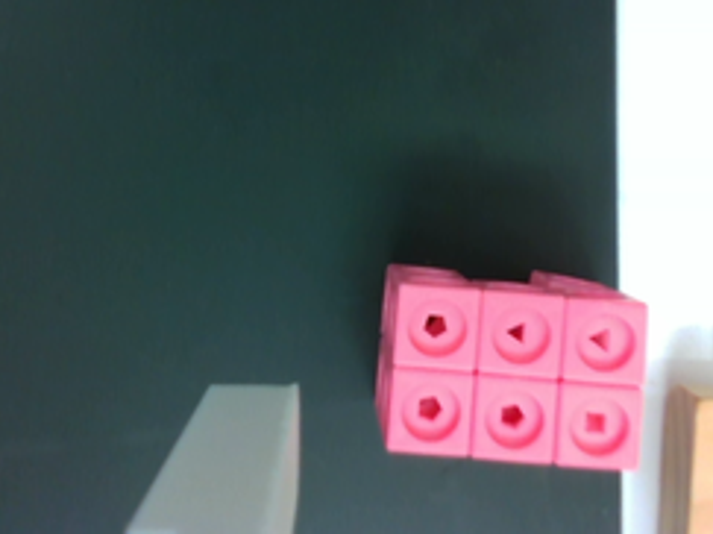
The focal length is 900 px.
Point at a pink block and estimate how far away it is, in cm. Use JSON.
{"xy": [600, 418], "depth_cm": 21.1}
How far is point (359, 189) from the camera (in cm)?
24.3
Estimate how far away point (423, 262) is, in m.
0.24
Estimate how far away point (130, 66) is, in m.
0.24
